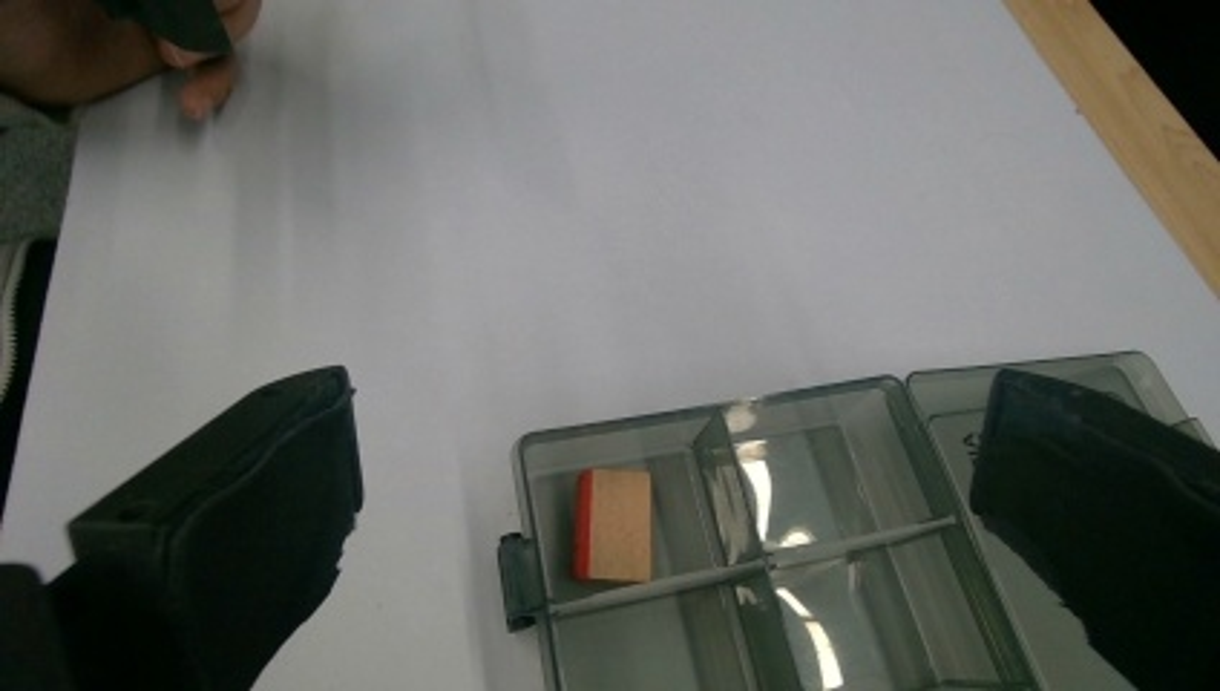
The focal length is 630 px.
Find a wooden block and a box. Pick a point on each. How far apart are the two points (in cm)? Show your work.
Wooden block: at (611, 557), depth ≈ 19.9 cm
Box: at (835, 583), depth ≈ 21.8 cm
Gap in the image plane ≈ 8.0 cm
Depth gap = 21.8 - 19.9 = 1.9 cm
Distance = √(gap in the image plane² + depth gap²) = √(8.0² + 1.9²) = 8.2 cm
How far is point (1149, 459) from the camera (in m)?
0.063
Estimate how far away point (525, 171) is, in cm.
28.3
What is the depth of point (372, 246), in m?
0.256
